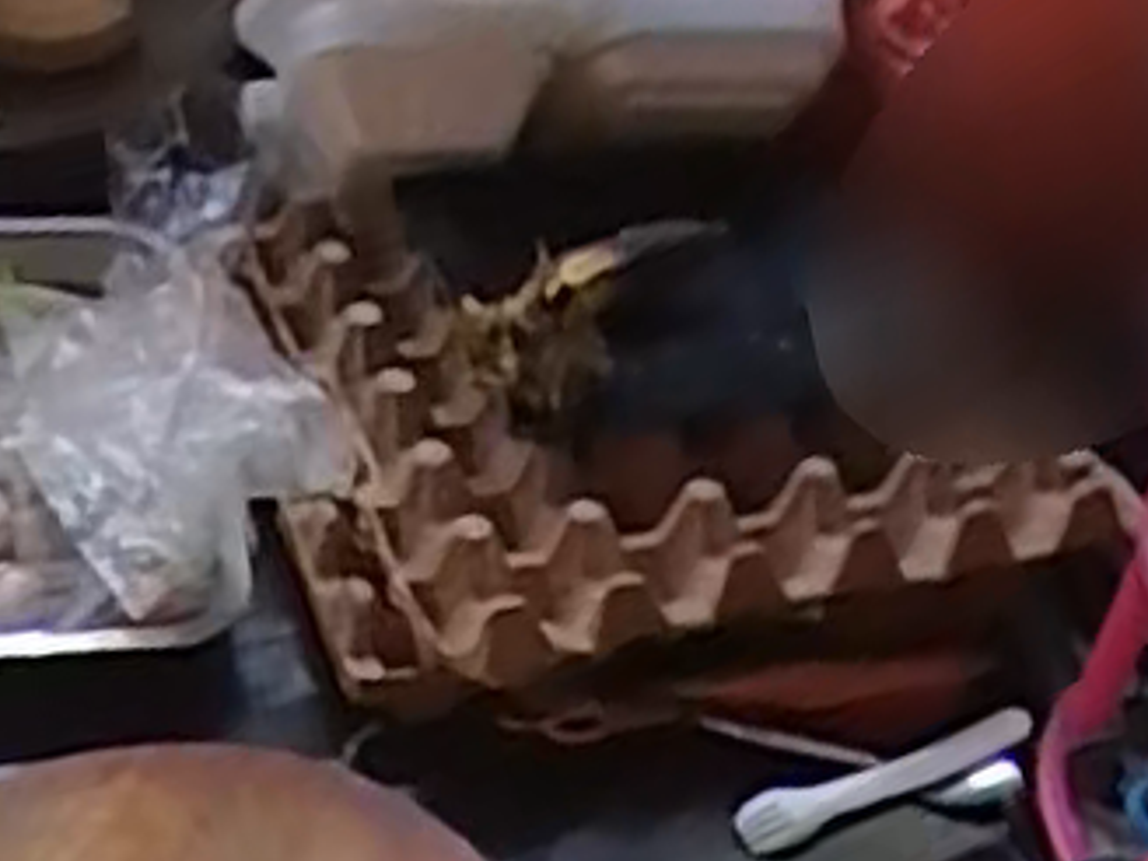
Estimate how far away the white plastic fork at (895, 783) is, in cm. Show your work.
Edge pixels: (736, 835), (1032, 729)
Physical size ~ 12.3 cm
Size in the image = sqrt((1032 - 736)**2 + (835 - 729)**2) = 314 px
Focal length ~ 2050 px
Distance = focal length * physical size / size in the image = 2050 * 12.3 / 314 = 80.3 cm
